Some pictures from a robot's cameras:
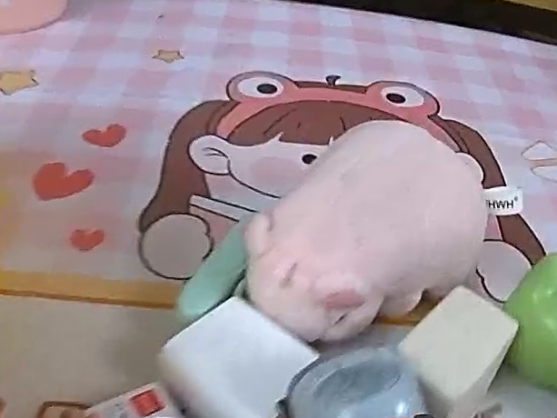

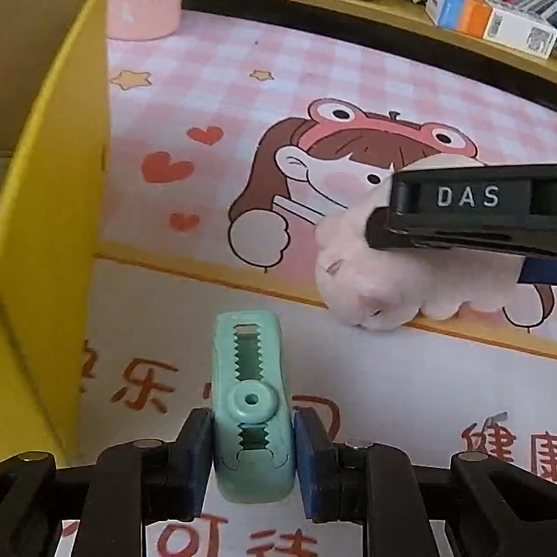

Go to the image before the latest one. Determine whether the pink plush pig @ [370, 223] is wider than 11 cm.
no
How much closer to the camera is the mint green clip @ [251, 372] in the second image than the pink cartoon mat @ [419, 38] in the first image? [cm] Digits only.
40.1
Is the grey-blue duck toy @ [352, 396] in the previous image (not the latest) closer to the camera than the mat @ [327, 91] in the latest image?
yes
